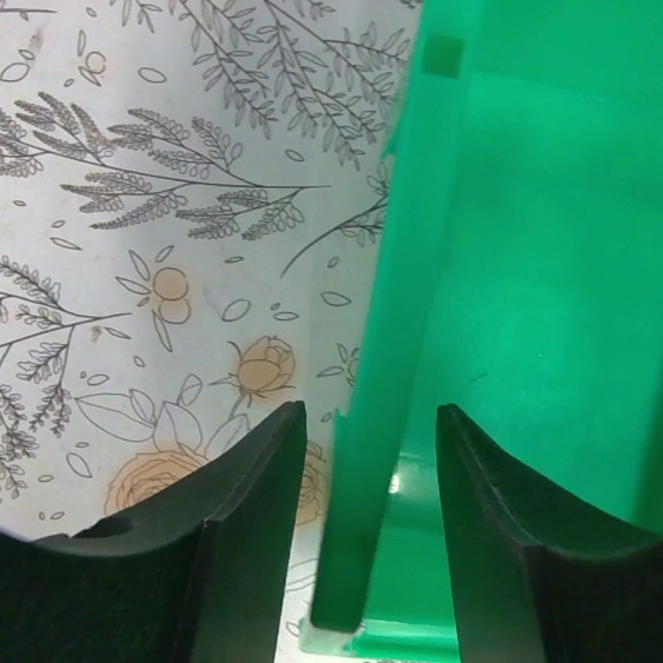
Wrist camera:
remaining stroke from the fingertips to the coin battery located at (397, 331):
Not in view.
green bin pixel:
(620, 276)
